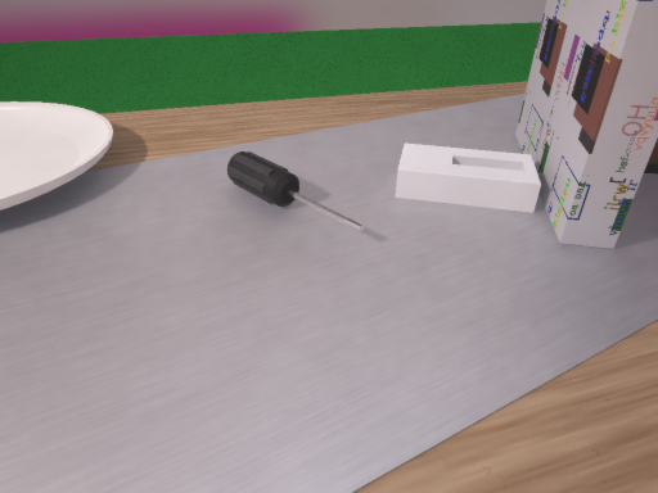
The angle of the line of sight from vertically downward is 57 degrees.
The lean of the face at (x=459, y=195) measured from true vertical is 0 degrees.
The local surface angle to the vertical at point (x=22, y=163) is 90 degrees.
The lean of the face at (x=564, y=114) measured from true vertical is 0 degrees.
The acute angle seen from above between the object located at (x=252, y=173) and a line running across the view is 46 degrees.
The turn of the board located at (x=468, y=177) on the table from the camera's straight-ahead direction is 78 degrees.
